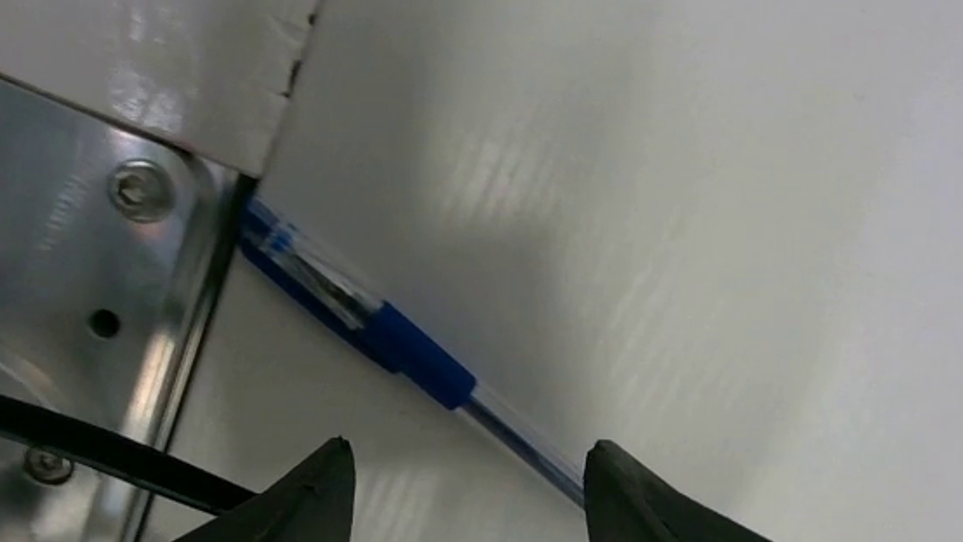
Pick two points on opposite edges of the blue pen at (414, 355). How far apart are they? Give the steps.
Actual span ≈ 1.1 cm
Edges: (400, 373), (429, 338)
Span in the image = √((429 - 400)² + (373 - 338)²) = 45 px
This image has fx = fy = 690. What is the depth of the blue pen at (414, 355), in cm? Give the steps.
Distance = focal length × actual span / span in the image = 690 × 1.1 / 45 = 16.9 cm
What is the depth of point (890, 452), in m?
0.184
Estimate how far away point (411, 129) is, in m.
0.151
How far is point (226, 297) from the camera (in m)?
0.155
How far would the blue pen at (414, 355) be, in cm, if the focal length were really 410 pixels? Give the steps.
Distance = focal length × actual span / span in the image = 410 × 1.1 / 45 = 10.0 cm
